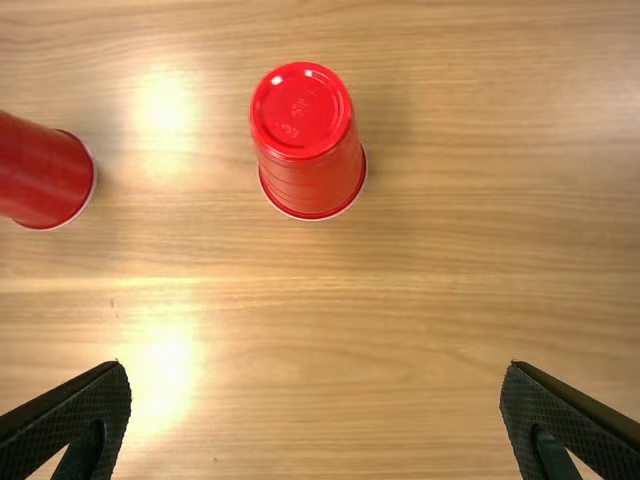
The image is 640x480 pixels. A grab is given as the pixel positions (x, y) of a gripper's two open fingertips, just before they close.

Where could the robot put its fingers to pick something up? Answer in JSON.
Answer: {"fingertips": [[243, 155], [368, 132]]}

